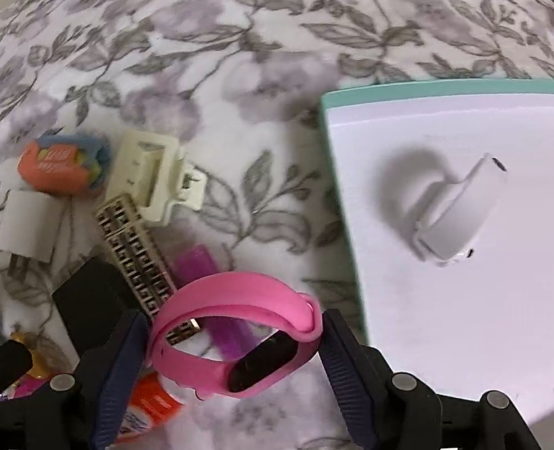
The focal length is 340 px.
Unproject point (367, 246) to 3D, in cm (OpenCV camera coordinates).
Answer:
(4.8, 1.1, 17.8)

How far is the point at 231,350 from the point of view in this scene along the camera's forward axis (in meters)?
0.16

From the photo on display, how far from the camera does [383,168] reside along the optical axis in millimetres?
190

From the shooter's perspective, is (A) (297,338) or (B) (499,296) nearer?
(A) (297,338)

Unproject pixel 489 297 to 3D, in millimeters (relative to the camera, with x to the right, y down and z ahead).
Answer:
(122, 40, 165)

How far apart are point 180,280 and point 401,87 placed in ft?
0.54

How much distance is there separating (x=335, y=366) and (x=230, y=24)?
24.6 centimetres

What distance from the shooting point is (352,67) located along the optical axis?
0.21 metres

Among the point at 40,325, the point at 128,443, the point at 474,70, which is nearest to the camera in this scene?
the point at 128,443

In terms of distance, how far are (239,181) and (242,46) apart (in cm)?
11.0

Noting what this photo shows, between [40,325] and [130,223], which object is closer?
[130,223]

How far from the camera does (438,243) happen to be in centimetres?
15.0

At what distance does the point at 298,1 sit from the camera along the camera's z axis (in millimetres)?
239

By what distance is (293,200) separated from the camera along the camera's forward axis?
0.624 ft

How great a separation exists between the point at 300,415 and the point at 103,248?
149mm

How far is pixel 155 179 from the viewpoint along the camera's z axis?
0.17 metres

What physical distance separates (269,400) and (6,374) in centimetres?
12.9

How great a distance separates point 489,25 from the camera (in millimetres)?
229

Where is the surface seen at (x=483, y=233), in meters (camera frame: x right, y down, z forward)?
(0.123, 0.004, 0.175)

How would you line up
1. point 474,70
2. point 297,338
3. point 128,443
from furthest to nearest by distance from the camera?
point 474,70 → point 128,443 → point 297,338

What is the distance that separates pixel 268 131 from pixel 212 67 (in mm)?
68

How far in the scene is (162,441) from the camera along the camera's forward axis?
15.3 centimetres

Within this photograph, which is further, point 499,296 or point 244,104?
point 244,104
